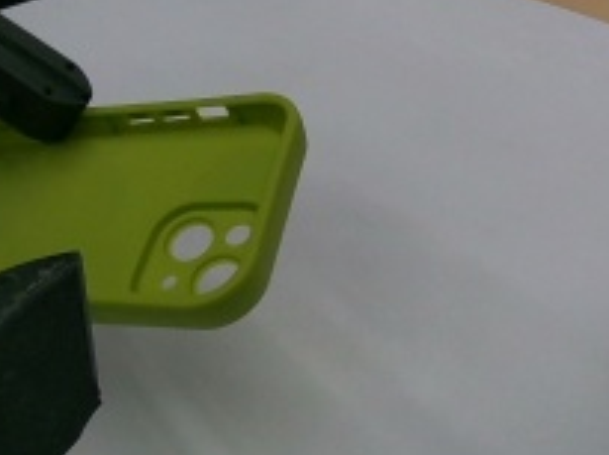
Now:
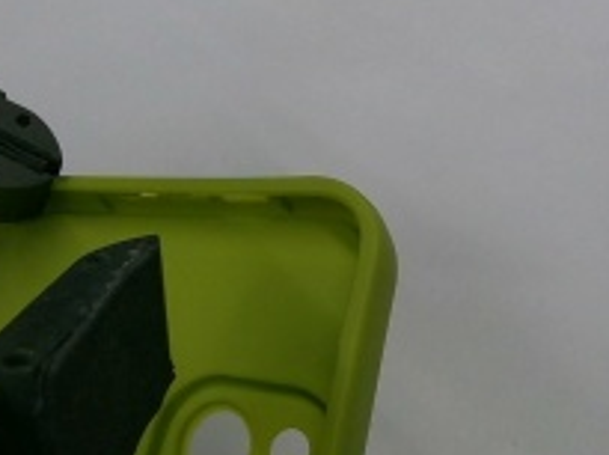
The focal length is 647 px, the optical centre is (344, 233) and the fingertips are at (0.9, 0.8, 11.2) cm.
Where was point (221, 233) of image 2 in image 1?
[196, 135]
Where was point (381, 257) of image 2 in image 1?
[296, 133]
